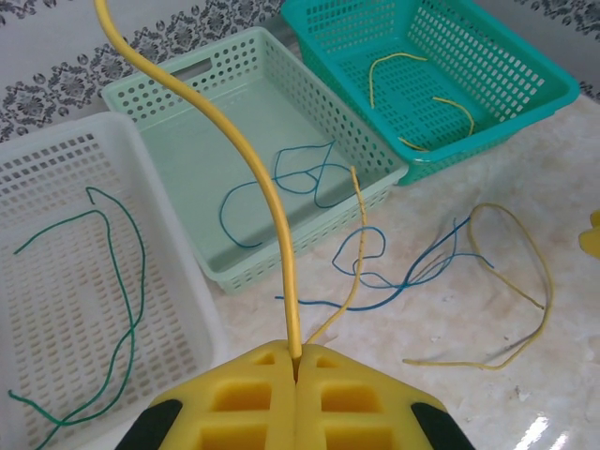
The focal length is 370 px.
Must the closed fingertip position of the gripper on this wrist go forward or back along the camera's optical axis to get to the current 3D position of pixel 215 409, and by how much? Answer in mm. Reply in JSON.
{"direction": "back", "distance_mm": 26}

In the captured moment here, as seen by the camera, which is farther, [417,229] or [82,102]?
[82,102]

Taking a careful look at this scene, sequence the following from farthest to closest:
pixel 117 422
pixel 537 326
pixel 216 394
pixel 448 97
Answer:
pixel 448 97
pixel 537 326
pixel 117 422
pixel 216 394

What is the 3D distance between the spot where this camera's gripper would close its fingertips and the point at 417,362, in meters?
0.340

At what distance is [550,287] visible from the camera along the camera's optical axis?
0.427 metres

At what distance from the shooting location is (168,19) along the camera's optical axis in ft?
1.758

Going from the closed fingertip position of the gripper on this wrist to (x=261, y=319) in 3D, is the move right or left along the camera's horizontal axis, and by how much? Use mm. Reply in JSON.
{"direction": "left", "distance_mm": 37}

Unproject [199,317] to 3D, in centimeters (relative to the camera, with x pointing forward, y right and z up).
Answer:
(33.4, -8.6, -8.1)

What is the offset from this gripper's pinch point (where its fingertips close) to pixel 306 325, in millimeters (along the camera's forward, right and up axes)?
(317, 13, -74)

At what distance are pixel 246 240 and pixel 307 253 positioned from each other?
0.260 ft

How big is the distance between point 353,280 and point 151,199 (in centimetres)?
24.6

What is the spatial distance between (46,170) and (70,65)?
0.159 metres

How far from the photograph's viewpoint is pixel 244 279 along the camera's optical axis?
0.402 meters

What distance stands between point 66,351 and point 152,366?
0.098 metres

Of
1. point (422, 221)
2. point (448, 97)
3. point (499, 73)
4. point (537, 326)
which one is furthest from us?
point (448, 97)

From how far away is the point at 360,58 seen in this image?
0.633 m

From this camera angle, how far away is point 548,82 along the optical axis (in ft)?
1.528

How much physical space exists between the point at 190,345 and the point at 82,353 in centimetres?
11.6

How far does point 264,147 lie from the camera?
53.7 cm

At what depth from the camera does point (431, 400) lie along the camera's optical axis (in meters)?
0.065

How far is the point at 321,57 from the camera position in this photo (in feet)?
1.560

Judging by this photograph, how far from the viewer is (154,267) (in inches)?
17.41

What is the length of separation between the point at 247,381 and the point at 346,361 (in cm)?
2.2

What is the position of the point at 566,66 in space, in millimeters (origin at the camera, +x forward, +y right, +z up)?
(653, 489, 290)

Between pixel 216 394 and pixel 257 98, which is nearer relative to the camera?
pixel 216 394

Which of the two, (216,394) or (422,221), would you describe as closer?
(216,394)

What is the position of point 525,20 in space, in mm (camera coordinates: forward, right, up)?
(664, 422, 378)
